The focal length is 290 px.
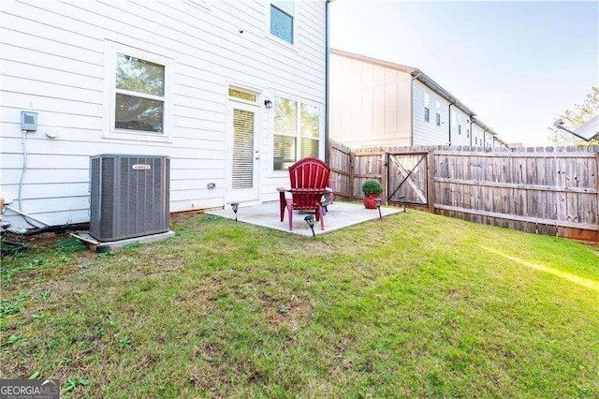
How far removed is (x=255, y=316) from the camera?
6.72 ft

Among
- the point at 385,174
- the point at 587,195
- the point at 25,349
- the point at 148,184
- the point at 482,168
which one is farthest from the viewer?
the point at 385,174

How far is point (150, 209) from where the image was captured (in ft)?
11.0

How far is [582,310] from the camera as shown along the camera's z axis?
267 centimetres

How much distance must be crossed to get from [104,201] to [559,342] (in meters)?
4.17

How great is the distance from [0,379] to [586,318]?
408 cm

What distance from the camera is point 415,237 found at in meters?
4.26

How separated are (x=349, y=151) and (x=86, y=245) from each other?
24.0ft

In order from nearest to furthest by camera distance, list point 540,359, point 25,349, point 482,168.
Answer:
point 25,349, point 540,359, point 482,168

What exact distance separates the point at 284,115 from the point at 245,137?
128cm

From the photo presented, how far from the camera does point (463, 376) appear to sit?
1682 mm

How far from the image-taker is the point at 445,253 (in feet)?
12.2

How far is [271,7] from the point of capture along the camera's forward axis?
252 inches

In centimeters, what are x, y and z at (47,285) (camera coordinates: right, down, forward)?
(-194, 66, 223)

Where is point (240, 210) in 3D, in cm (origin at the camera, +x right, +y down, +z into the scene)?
(-112, 20, 548)

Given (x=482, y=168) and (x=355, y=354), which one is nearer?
(x=355, y=354)

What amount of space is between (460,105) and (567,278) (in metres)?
15.7

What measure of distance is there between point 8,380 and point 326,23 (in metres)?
8.60

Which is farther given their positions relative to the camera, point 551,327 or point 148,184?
point 148,184

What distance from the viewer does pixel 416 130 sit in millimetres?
12250

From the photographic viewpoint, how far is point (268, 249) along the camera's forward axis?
3223 mm

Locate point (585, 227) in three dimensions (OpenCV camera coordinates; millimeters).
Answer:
(5588, 540, 5672)

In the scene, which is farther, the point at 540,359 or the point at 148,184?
the point at 148,184
